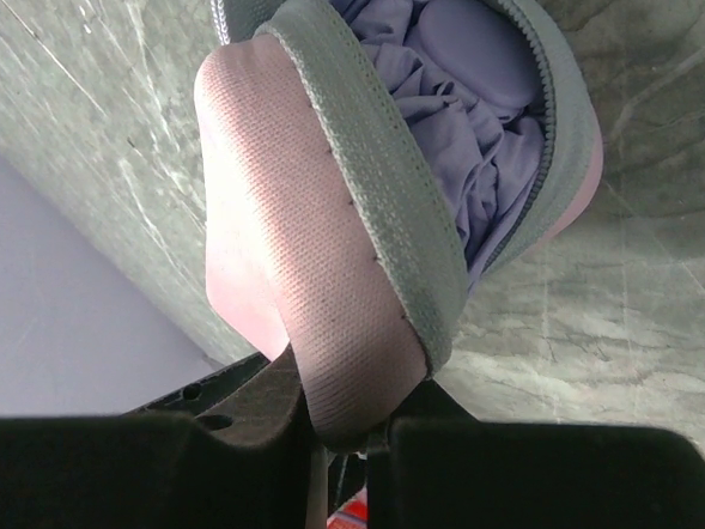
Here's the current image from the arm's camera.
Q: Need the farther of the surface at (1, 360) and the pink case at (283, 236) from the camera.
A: the surface at (1, 360)
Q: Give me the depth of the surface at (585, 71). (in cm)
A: approximately 9.1 cm
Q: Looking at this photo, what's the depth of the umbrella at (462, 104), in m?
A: approximately 0.083 m
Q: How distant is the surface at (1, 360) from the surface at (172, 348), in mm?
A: approximately 226 mm
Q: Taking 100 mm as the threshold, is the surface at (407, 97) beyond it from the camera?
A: no
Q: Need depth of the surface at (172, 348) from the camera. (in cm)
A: approximately 85.2 cm
